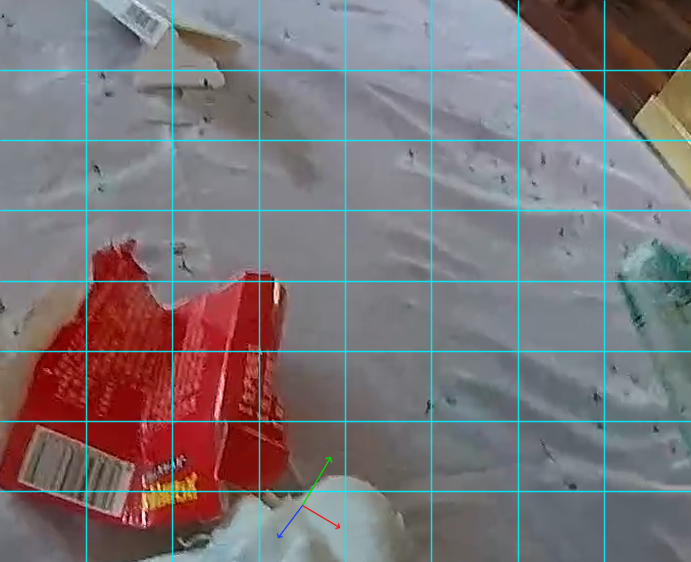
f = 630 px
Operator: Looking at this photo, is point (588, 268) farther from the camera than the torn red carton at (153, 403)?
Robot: Yes.
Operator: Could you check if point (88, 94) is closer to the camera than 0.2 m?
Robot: No.
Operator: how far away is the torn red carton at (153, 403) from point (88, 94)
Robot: Best guess: 0.190 m.
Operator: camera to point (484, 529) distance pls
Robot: 0.194 m, roughly.
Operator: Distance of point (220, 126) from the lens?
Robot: About 0.296 m from the camera.
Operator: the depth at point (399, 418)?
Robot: It's 0.214 m away.
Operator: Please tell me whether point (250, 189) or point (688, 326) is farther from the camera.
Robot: Point (250, 189) is deeper.
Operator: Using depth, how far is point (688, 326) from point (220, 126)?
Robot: approx 0.223 m
